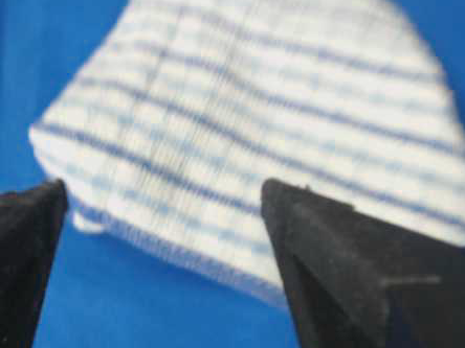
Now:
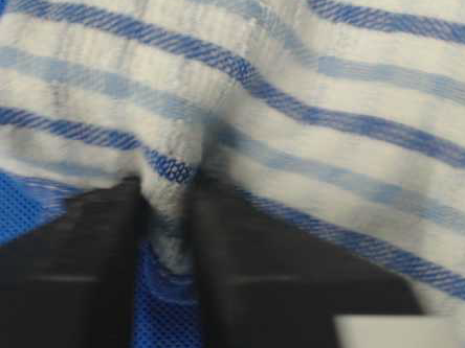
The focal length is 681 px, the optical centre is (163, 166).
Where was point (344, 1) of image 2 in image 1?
[258, 87]
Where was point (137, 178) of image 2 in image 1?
moved
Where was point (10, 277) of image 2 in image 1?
on the gripper
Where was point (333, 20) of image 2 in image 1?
[253, 97]
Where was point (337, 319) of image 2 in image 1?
on the gripper
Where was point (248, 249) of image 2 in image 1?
on the gripper
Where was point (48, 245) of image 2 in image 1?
on the gripper
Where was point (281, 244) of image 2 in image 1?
on the gripper
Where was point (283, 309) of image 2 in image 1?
on the gripper
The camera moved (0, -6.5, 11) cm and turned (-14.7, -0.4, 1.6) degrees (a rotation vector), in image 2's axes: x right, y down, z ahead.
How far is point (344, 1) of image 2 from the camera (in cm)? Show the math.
Match in image 1: (258, 87)
Lens distortion: small
With the camera's turn undone = (258, 87) rotated by (14.7, 0.4, -1.6) degrees = (264, -103)
Shift in y = -103 - 1 = -104 px
Pixels from centre = -103 - 166 = -269 px
Depth = (focal length * move down - pixels from centre * move ahead) / shift = (681 * (-6.5) - (-269) * 11) / (-104) = (-4426.5 - (-2959)) / (-104) = -1467.5 / (-104) = 14.1 cm
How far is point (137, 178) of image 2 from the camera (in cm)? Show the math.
Match in image 1: it moved, so can't triangulate
Depth by eye ≈ 14.0 cm
